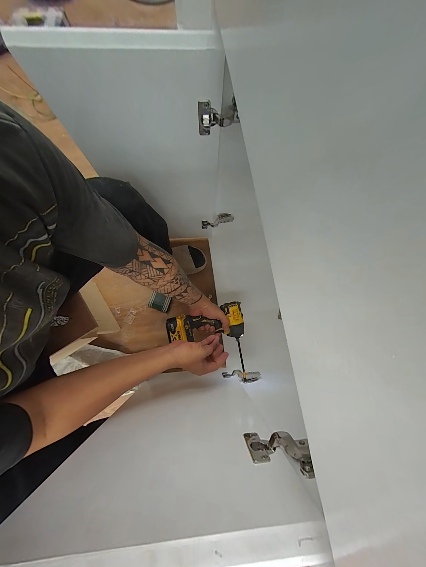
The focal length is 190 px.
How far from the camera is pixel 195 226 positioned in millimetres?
742

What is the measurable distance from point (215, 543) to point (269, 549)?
4.2cm

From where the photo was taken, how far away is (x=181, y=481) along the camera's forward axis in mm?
327

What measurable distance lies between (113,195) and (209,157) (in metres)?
0.251

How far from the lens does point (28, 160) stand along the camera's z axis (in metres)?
0.179

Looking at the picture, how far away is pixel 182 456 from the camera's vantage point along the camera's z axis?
37.1cm

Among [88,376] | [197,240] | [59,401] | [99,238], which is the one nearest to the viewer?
[99,238]

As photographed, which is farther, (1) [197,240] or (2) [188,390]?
(1) [197,240]

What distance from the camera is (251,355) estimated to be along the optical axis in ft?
2.470

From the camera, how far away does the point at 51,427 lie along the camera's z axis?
286mm

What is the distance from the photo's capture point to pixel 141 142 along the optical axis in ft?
1.424

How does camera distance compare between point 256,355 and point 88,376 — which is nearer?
point 88,376

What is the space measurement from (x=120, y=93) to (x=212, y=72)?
0.659 ft

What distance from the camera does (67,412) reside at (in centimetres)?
29.9

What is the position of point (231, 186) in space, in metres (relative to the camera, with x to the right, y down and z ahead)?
(0.057, -0.304, 0.599)

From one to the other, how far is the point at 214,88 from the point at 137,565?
0.536 metres

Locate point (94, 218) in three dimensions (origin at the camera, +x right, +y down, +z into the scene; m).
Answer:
(-0.163, -0.090, 0.263)

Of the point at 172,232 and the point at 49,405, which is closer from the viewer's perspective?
the point at 49,405

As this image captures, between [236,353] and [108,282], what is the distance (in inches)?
23.64

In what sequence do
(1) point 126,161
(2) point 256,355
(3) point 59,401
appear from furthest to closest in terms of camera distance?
(2) point 256,355, (1) point 126,161, (3) point 59,401

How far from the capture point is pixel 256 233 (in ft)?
2.511

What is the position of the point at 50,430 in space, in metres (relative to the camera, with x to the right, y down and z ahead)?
(-0.242, 0.220, 0.286)

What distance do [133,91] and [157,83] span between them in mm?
56
